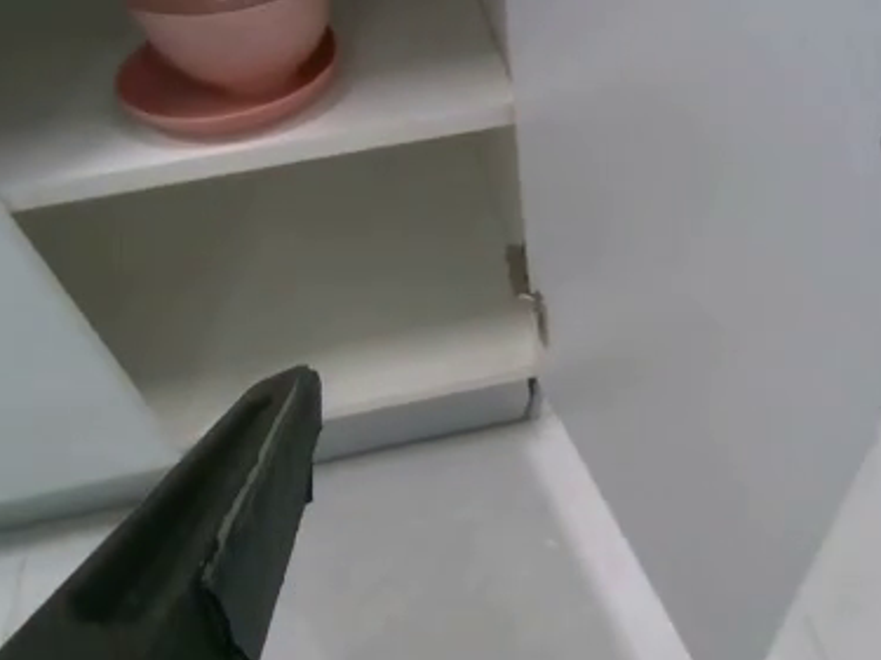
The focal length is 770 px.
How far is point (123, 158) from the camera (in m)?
0.552
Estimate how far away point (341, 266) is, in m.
0.883
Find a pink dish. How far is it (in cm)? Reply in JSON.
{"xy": [179, 106], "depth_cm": 55.9}
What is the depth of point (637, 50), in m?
0.353
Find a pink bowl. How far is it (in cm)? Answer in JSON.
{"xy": [238, 50], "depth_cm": 54.3}
